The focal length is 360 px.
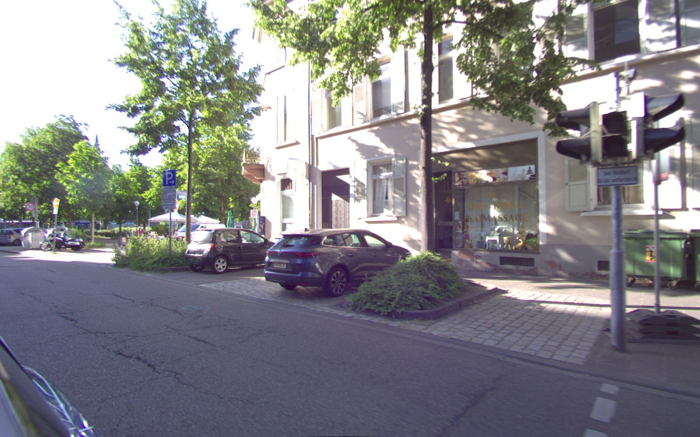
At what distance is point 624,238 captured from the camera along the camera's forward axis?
28.5 feet

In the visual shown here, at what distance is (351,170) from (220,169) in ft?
80.0

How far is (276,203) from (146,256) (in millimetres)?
6333

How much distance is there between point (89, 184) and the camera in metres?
25.3

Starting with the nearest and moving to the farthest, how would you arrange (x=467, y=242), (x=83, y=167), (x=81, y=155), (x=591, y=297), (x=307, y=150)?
(x=591, y=297) < (x=467, y=242) < (x=307, y=150) < (x=83, y=167) < (x=81, y=155)

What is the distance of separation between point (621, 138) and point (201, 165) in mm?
15431

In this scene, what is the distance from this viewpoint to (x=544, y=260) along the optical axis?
10.6 meters

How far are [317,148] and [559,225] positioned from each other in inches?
409

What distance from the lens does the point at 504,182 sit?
1146 cm

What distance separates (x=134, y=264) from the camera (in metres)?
13.8

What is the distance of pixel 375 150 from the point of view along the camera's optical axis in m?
14.7

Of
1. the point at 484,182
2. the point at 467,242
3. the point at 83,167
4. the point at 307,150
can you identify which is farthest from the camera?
the point at 83,167

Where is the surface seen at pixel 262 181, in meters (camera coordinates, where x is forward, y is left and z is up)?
(19.75, 4.47, 1.90)

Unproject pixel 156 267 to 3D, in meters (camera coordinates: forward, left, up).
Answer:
(12.72, 6.57, -1.71)

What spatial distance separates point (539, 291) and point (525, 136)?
479cm

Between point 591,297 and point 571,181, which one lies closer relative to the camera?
point 591,297

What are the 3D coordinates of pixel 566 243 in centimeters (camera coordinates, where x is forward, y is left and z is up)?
(1027, -626, -72)

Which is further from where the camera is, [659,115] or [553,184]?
[553,184]

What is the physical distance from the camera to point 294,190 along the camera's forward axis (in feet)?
58.2

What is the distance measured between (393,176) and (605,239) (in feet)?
24.0

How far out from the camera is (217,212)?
35.2 metres

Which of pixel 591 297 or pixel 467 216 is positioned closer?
pixel 591 297

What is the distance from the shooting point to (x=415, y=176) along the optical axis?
13.5m
